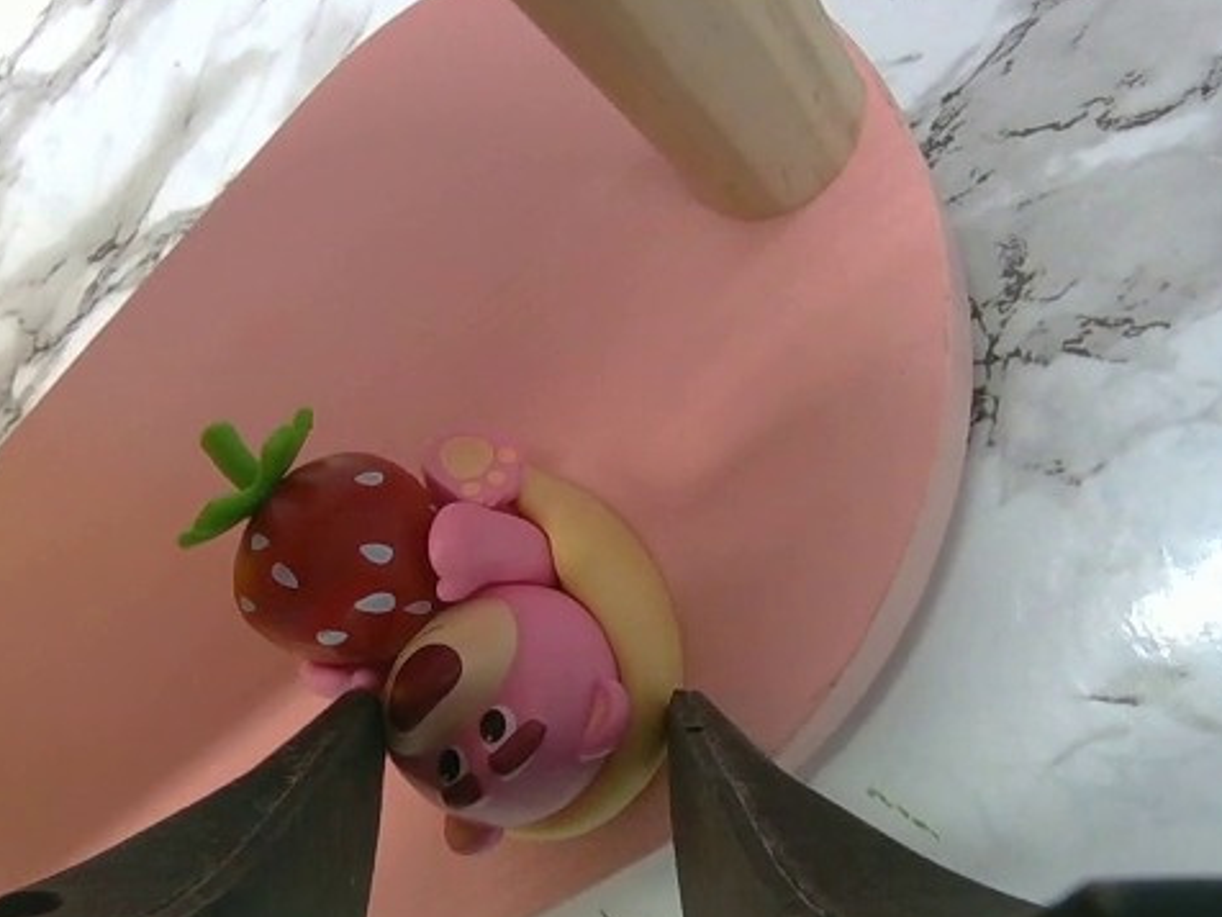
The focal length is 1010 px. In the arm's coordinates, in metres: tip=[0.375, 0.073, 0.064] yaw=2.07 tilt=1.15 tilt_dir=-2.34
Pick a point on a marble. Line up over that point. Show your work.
Marble: at (1133, 681)
Spot straight below the gripper: (525, 719)
Gap right in the image ~ 0.076 m
Gap up in the image ~ 0.005 m
Image right, in the arm's axes = (cos(yaw), sin(yaw)) = (cos(2.07), sin(2.07)) = (-0.479, 0.878)
Image up, in the arm's axes = (-sin(yaw), cos(yaw)) = (-0.878, -0.479)
Move = gap right * image right + gap up * image up = 0.076 * (-0.479, 0.878) + 0.005 * (-0.878, -0.479) = (-0.041, 0.064) m
New position = tip + move = (0.375, 0.073) + (-0.041, 0.064) = (0.334, 0.137) m
Distance to move = sqrt((-0.041)**2 + 0.064**2) = 0.076 m
Lined up already (within 0.02 m)? 0.076 >= 0.02, so no
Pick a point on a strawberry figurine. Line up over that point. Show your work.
Strawberry figurine: at (335, 579)
Spot straight below the gripper: (525, 719)
Gap right in the image ~ -0.010 m
Gap up in the image ~ 0.018 m
Image right, in the arm's axes = (cos(yaw), sin(yaw)) = (cos(2.07), sin(2.07)) = (-0.479, 0.878)
Image up, in the arm's axes = (-sin(yaw), cos(yaw)) = (-0.878, -0.479)
Move = gap right * image right + gap up * image up = -0.010 * (-0.479, 0.878) + 0.018 * (-0.878, -0.479) = (-0.011, -0.017) m
New position = tip + move = (0.375, 0.073) + (-0.011, -0.017) = (0.364, 0.056) m
Distance to move = sqrt((-0.011)**2 + (-0.017)**2) = 0.02025 m
Lined up already (within 0.02 m)? 0.02025 >= 0.02, so no
